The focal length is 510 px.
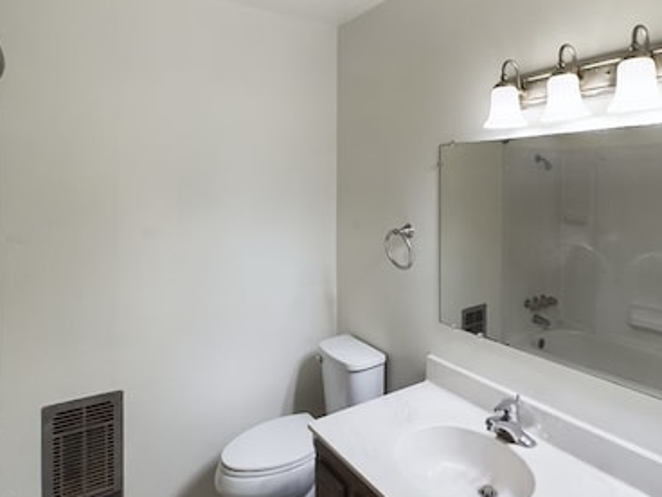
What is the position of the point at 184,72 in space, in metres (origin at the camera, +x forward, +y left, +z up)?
(2.33, 0.59, 0.71)

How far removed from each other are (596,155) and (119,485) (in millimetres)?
2205

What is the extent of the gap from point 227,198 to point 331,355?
2.77ft

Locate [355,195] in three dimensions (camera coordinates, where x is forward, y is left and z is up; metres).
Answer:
(2.49, -0.13, 0.24)

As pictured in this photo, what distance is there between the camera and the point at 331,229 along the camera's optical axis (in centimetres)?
265

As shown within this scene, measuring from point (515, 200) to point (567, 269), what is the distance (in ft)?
1.01

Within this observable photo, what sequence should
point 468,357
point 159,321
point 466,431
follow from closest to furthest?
point 466,431 → point 468,357 → point 159,321

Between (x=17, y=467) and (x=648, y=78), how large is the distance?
7.97ft

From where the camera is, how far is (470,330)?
1770mm

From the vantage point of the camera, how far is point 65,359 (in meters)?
2.08

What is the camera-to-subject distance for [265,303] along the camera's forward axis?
2488 millimetres

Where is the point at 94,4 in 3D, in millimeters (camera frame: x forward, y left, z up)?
(2175, 861, 889)

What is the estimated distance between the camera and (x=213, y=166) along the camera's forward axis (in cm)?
237

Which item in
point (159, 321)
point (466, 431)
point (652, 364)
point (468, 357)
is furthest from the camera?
point (159, 321)

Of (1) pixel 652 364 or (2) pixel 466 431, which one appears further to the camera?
(2) pixel 466 431

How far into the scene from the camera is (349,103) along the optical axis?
2.56 meters

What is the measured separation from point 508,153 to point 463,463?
101 cm

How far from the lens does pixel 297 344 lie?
2.57 metres

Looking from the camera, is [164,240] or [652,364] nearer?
[652,364]

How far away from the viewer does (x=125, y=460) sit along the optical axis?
2.17 meters

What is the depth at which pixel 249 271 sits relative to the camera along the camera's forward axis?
2.45 meters

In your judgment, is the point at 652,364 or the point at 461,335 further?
the point at 461,335

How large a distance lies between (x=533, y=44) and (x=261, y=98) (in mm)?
1311
